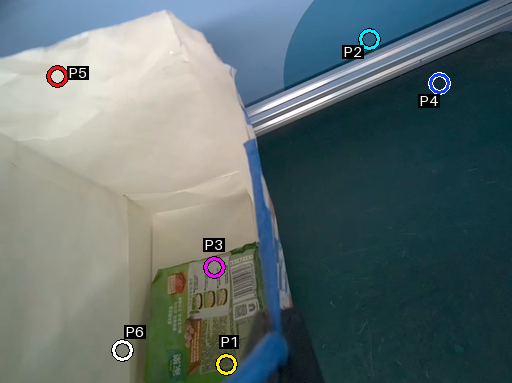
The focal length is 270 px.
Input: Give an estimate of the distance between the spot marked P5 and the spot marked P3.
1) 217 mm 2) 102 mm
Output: 1)
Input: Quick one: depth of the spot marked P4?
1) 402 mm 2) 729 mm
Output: 1)
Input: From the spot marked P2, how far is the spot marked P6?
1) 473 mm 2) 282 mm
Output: 1)
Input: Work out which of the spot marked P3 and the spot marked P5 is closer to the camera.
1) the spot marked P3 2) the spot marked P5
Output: 2)
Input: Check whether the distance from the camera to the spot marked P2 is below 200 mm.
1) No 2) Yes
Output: 1)
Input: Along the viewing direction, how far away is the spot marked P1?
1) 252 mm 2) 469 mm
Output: 1)
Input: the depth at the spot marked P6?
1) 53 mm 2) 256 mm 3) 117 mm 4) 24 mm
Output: 2)
